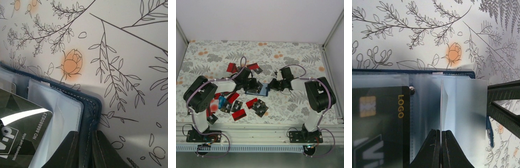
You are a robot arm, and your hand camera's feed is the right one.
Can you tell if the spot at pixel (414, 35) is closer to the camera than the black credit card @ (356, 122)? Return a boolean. false
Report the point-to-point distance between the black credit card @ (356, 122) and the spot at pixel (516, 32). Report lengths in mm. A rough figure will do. 238 millimeters
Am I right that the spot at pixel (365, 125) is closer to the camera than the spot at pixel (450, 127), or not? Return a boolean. true
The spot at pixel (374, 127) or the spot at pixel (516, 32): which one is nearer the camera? the spot at pixel (374, 127)
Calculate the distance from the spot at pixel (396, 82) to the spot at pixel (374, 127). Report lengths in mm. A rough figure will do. 32 millimeters
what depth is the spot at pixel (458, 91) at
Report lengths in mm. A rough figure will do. 131 millimeters
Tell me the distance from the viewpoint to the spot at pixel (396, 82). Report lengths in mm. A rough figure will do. 106 millimeters
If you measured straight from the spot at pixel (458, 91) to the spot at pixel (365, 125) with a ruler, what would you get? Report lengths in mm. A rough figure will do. 76 millimeters
